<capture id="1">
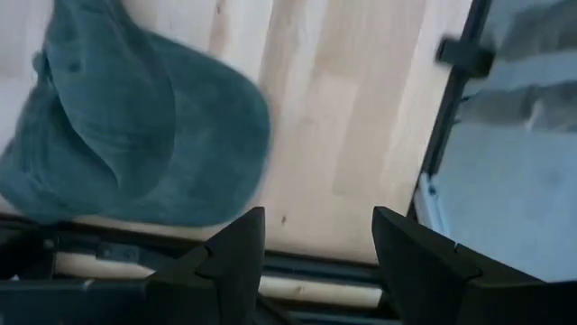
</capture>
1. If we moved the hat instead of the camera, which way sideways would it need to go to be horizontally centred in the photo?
Right
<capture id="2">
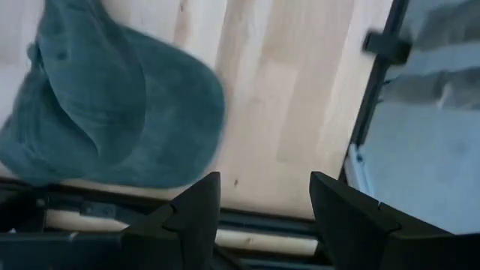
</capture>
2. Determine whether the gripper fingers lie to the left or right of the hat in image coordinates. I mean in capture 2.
Right
